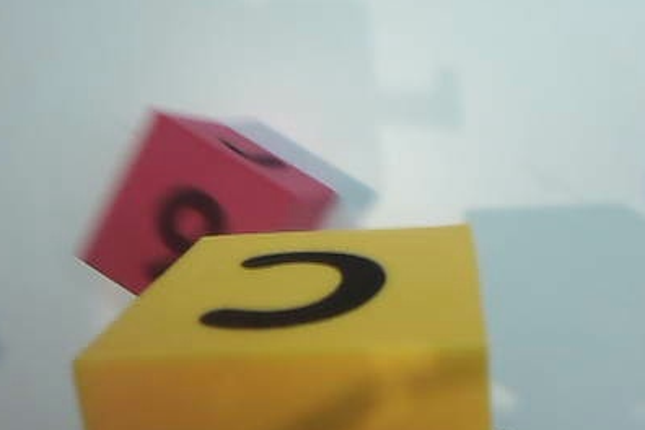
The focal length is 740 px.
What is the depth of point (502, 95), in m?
0.242
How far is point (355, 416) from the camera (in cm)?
8.5
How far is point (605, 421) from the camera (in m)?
0.239
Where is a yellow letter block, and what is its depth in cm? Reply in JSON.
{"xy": [285, 398], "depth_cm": 8.5}
